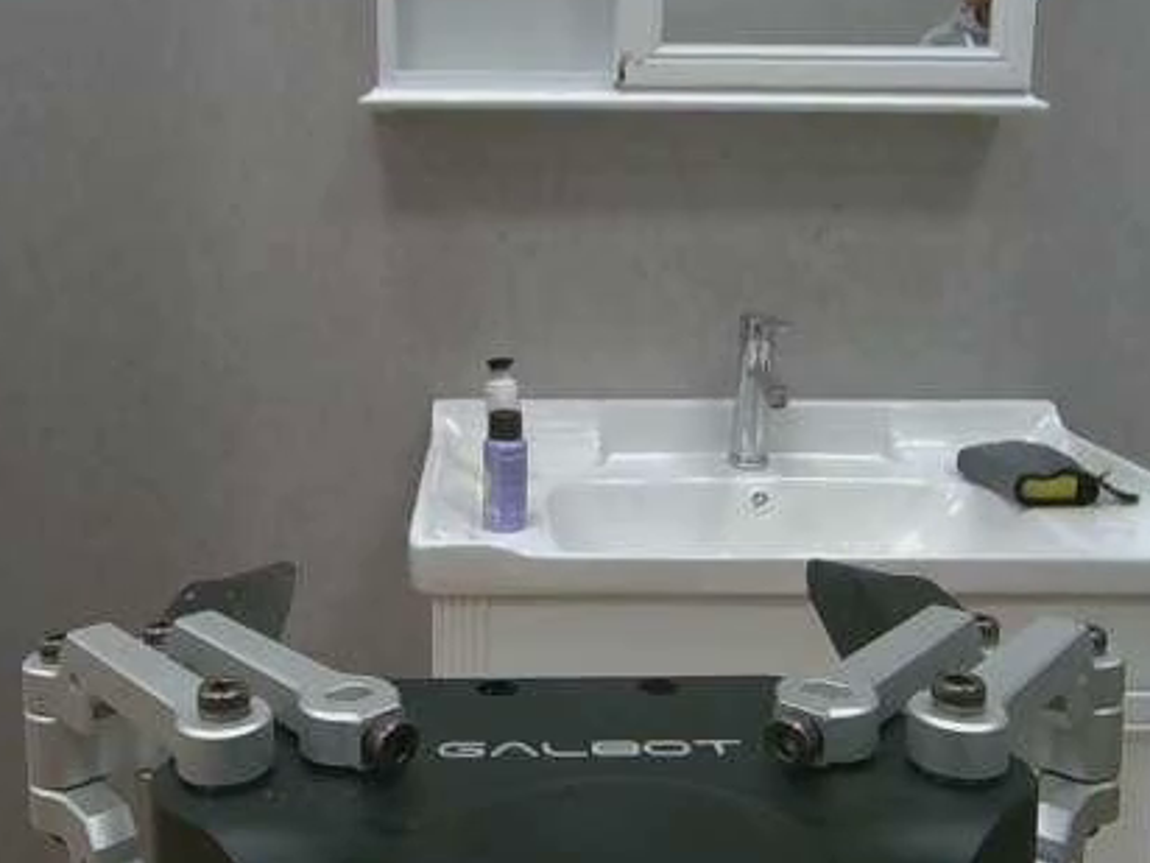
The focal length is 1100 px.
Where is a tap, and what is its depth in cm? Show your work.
Position in the image: (760, 384)
Opposite edges: (754, 466), (768, 316)
Span in pixels = √((768 − 754)² + (466 − 316)²) = 151 px
True span ≈ 19.1 cm
Distance = focal length × true span ÷ span in pixels = 1100 × 19.1 ÷ 151 = 139.1 cm
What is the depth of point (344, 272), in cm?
140.8
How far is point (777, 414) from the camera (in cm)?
141.8
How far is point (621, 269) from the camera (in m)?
1.41
